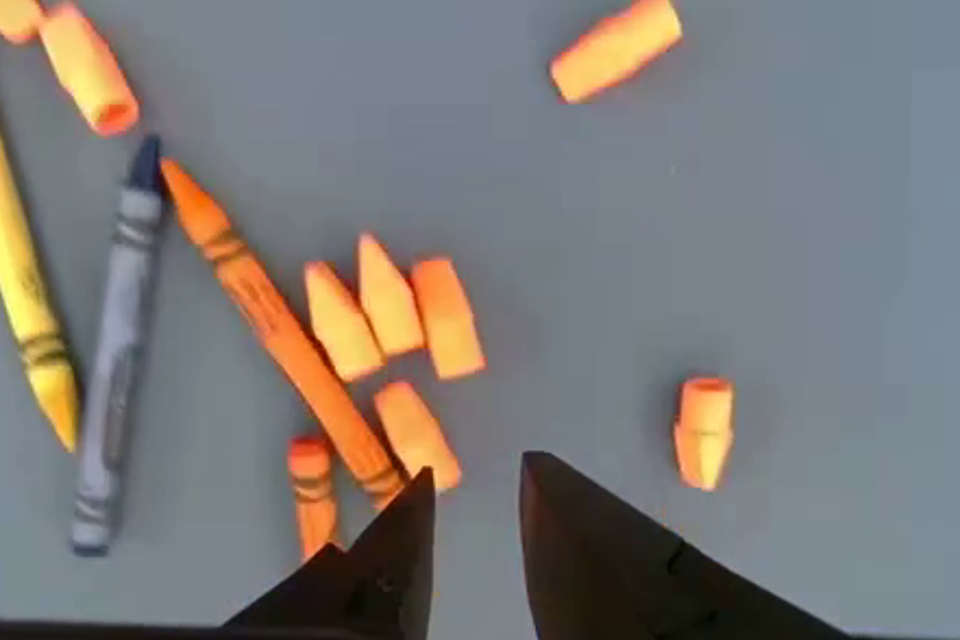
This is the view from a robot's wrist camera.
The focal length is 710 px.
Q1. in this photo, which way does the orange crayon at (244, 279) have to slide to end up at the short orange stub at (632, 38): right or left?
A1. Right.

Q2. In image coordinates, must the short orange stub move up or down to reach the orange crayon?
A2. Down.

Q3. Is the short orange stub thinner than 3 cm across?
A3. Yes.

